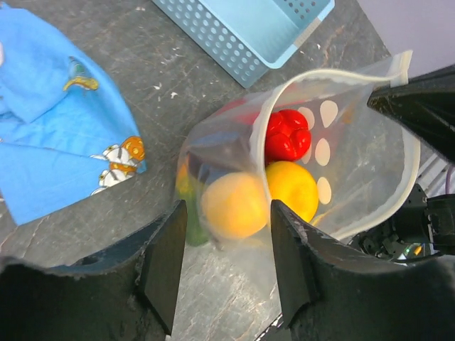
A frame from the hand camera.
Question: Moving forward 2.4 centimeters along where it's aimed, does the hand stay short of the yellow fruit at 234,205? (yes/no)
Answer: Yes

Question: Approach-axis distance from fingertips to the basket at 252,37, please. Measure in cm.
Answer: Estimated 40.0 centimeters.

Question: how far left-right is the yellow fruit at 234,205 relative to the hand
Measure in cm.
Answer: My estimate is 0.5 centimeters to the right.

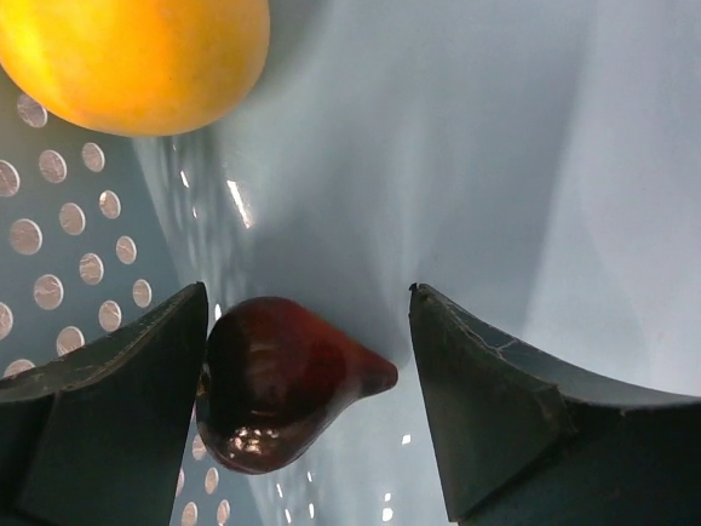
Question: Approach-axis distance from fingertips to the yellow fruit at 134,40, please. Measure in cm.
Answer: Estimated 0.7 centimeters.

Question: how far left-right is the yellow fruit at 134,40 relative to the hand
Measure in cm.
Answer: My estimate is 3.3 centimeters to the left.

